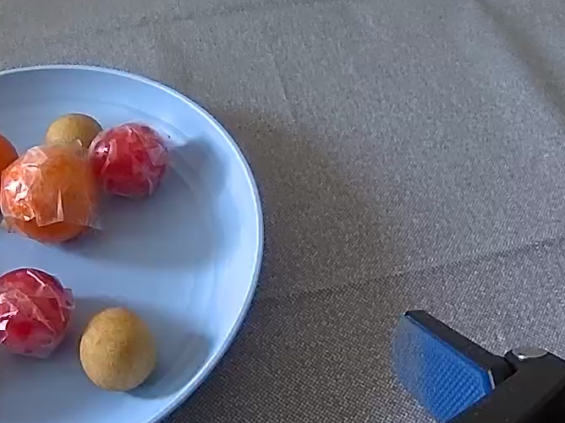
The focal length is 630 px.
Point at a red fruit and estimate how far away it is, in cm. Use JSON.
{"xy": [127, 155], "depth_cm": 24.8}
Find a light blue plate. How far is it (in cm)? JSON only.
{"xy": [178, 258], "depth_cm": 24.0}
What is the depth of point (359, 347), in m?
0.210
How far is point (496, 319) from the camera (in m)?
0.210
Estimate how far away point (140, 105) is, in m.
0.280
